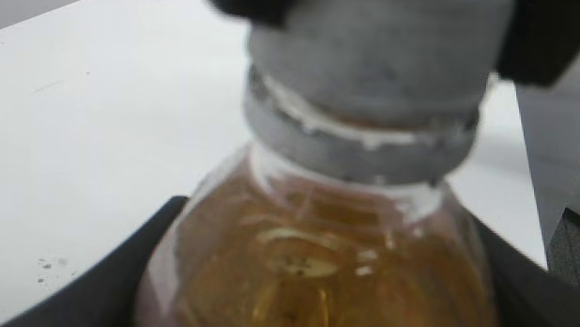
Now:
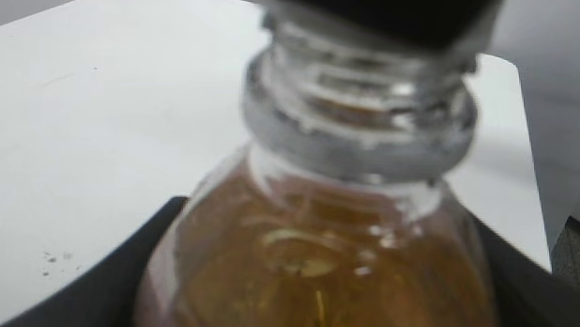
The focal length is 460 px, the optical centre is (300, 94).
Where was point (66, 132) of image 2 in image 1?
[59, 137]
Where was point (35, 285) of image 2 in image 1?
[30, 291]
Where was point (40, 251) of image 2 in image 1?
[35, 257]
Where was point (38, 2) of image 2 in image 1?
[28, 8]
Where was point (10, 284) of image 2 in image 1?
[5, 291]
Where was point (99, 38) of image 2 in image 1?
[91, 43]
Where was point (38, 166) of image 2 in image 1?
[31, 172]
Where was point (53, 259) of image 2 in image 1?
[48, 266]
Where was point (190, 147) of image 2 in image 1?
[185, 150]
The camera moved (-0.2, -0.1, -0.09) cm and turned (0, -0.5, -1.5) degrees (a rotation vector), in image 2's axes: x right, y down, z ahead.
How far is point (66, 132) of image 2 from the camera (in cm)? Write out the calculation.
Match in image 1: (59, 137)
Lens distortion: small
Corrected for the turn = (59, 137) rotated by (0, 0.5, 1.5) degrees = (63, 131)
Shift in x = 63 - 66 = -3 px, too small to triangulate
Estimated depth ~ 34.5 cm
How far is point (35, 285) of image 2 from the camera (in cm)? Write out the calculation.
Match in image 1: (30, 291)
Lens distortion: small
Corrected for the turn = (30, 291) rotated by (0, 0.5, 1.5) degrees = (30, 283)
Shift in x = 30 - 35 = -5 px, too small to triangulate
Estimated depth ~ 23.3 cm
